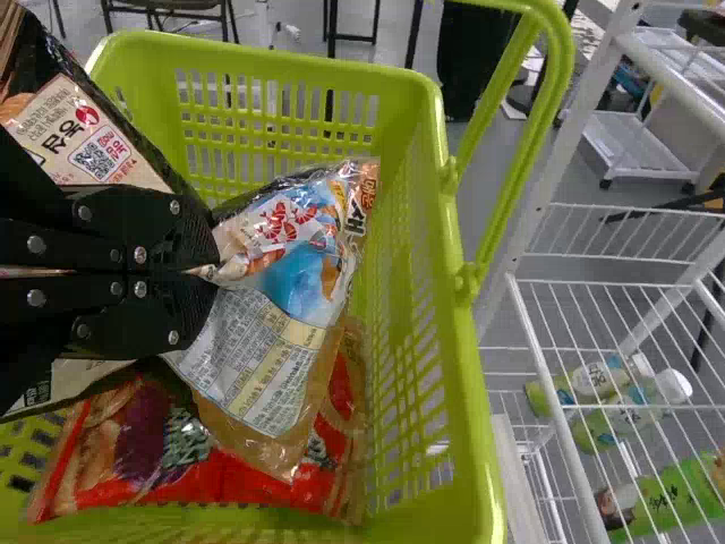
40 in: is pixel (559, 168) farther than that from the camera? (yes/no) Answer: no
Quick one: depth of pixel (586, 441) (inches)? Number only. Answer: 26.9
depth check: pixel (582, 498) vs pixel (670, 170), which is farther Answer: pixel (670, 170)
